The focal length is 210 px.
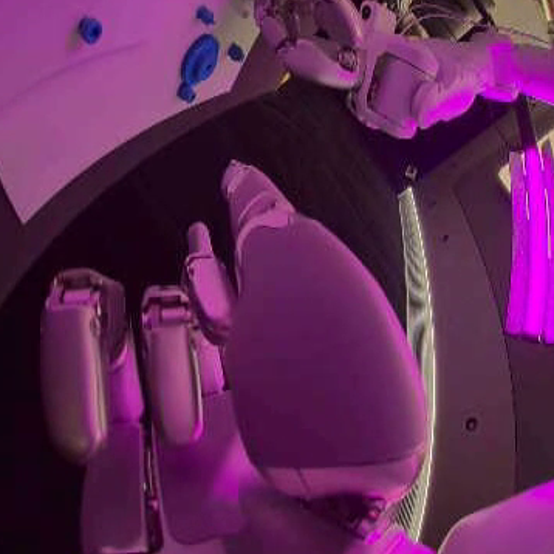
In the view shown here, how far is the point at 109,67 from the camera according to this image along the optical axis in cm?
9.9

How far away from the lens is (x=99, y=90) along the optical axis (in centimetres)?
10.7

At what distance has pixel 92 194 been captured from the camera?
0.20 m

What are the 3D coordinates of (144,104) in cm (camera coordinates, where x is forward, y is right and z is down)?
(17.6, -15.0, -16.0)

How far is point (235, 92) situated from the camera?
1.274ft

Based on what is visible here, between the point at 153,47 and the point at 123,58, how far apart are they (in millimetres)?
37

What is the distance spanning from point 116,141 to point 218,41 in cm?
17.5

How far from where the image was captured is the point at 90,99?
10.4cm

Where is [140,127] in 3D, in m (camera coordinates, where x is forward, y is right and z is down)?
(0.198, -0.169, -0.150)

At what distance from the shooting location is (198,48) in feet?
0.56

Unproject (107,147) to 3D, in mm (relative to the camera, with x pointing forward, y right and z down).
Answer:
(166, -188, -116)

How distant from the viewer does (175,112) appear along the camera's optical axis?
24.6cm

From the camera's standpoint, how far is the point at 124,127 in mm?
172

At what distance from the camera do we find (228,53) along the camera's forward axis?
0.24m
